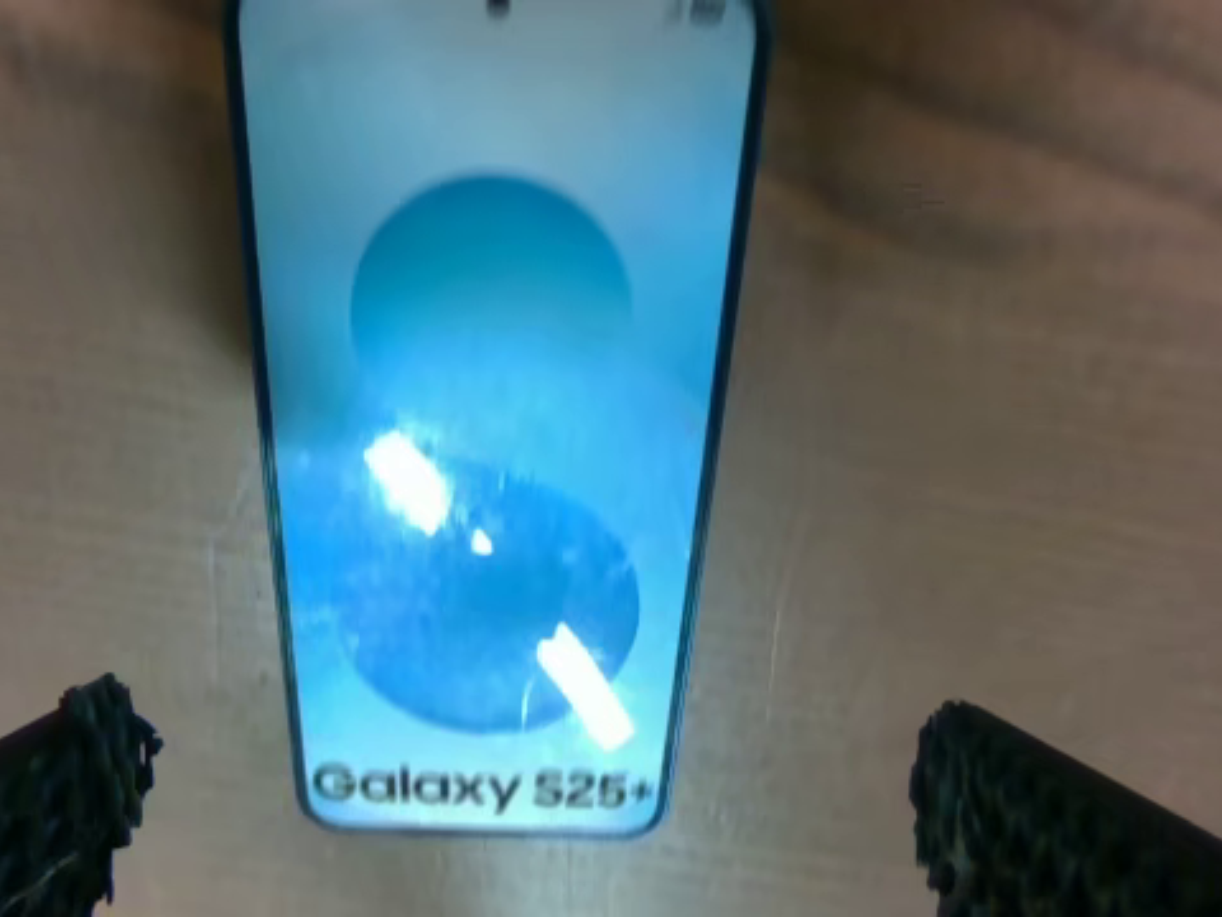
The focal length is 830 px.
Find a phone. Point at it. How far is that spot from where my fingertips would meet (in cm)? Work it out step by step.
Where the fingertips would meet: pixel (520, 752), depth ≈ 9.5 cm
Phone: pixel (497, 143), depth ≈ 11.7 cm
Forward = object depth - fingertip depth = 11.7 - 9.5 = 2.2 cm
Right of the fingertips ≈ -0.3 cm
Down from the fingertips ≈ -7.8 cm
Straight-line distance = sqrt(forward^2 + right^2 + down^2) = sqrt(2.2^2 + (-0.3)^2 + (-7.8)^2) = 8.1 cm
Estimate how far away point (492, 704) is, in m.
0.157
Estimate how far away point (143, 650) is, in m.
0.160
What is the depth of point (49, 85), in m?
0.121
